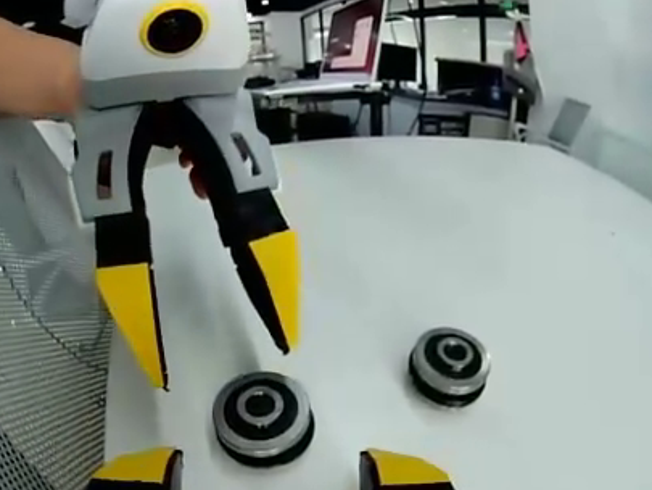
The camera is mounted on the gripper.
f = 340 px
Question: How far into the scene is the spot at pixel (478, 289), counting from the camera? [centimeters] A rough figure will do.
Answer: 22 cm

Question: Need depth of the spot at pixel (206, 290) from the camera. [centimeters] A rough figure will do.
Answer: 22 cm

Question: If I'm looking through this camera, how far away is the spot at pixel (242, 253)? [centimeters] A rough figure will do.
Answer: 14 cm

